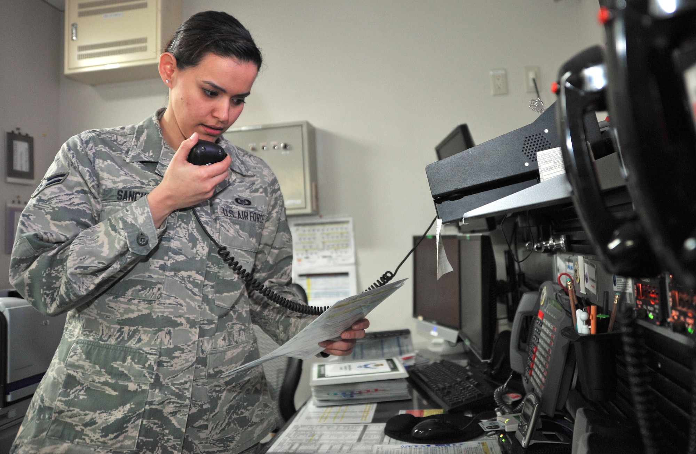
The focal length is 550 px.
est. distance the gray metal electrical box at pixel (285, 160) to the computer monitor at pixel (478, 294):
105 centimeters
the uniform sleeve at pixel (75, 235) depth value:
108 centimeters
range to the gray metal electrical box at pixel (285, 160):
218 centimeters
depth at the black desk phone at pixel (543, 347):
101 centimeters
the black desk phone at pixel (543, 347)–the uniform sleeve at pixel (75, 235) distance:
92 centimeters
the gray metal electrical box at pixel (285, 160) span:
41 centimeters
